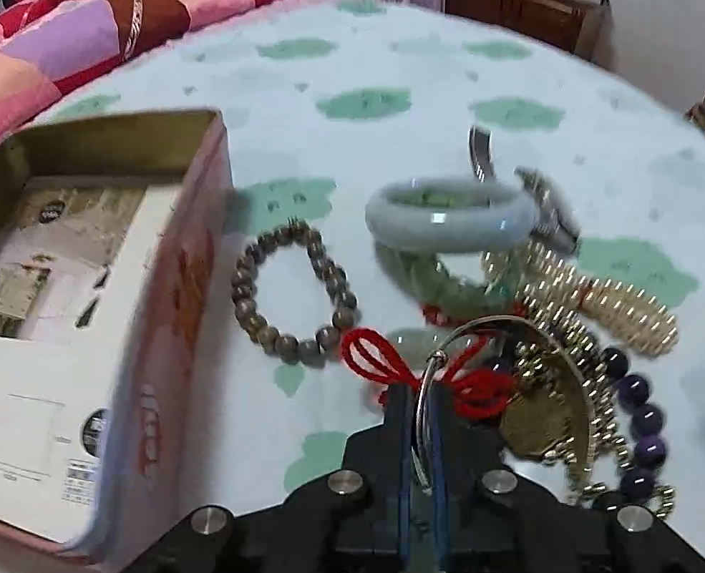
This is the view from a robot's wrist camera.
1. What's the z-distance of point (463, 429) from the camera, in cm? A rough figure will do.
10 centimeters
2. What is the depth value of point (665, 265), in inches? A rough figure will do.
7 inches
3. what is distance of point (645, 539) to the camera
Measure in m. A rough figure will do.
0.05 meters
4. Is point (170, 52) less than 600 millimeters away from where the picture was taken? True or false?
true
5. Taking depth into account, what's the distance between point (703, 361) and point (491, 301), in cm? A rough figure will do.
10 centimeters
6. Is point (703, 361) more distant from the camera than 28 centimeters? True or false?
false
